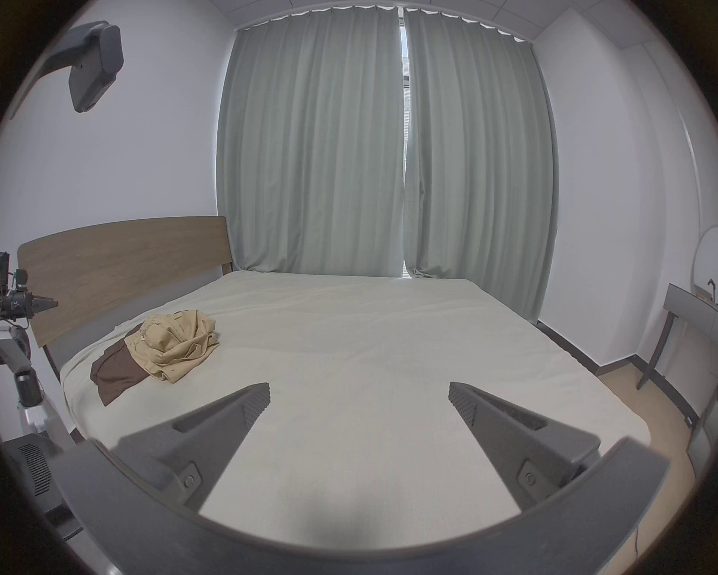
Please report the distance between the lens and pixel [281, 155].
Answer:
1.23 m
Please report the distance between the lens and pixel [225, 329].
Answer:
0.64 m
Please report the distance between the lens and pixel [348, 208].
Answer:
1.33 m
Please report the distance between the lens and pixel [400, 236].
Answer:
1.38 m
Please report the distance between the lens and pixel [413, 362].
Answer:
0.52 m
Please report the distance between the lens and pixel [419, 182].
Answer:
1.22 m
